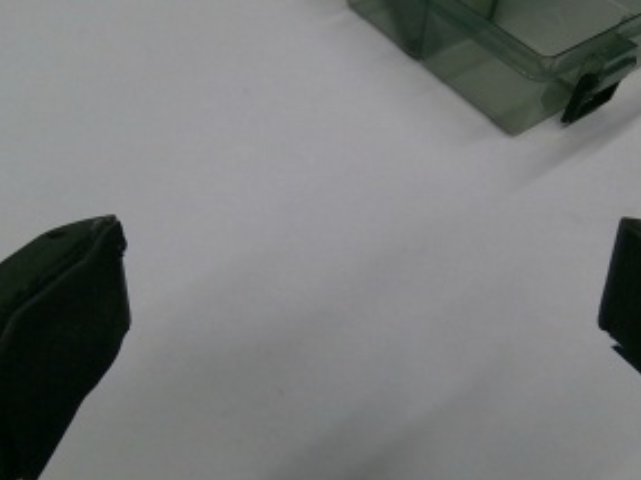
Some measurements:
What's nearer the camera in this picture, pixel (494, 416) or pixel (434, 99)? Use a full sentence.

Looking at pixel (494, 416) and pixel (434, 99), the camera sits closer to pixel (494, 416).

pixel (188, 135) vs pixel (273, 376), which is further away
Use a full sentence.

Between pixel (188, 135) and pixel (273, 376), the more distant from the lens is pixel (188, 135).

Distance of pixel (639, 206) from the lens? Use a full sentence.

The z-distance from the camera to pixel (639, 206) is 7.3 inches.

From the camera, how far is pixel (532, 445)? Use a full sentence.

From the viewpoint of this photo, pixel (532, 445) is 5.5 inches away.

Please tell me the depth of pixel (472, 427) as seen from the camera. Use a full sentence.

Measured from the camera, pixel (472, 427) is 5.6 inches away.

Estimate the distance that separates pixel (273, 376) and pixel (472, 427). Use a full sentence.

Pixel (472, 427) lies at a distance from pixel (273, 376) of about 2.4 inches.

